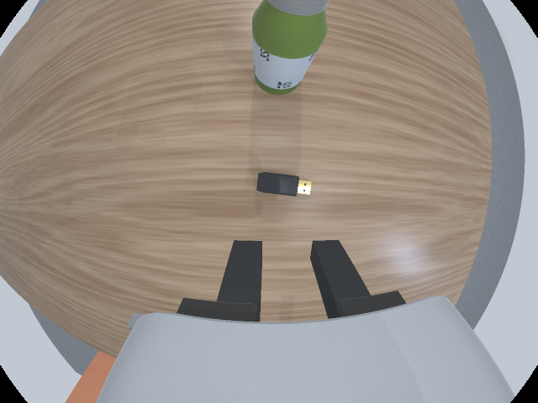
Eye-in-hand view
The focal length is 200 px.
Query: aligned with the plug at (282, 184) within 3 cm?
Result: Yes
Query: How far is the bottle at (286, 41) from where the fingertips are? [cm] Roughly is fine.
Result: 11 cm from the fingertips.
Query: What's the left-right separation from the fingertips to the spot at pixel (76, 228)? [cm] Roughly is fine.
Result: Close to 27 cm to the left.
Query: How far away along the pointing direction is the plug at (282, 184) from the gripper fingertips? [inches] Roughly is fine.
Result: Approx. 3 in.
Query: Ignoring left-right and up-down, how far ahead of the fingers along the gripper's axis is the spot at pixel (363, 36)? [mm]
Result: 118 mm or so.
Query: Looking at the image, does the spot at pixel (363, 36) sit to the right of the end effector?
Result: Yes
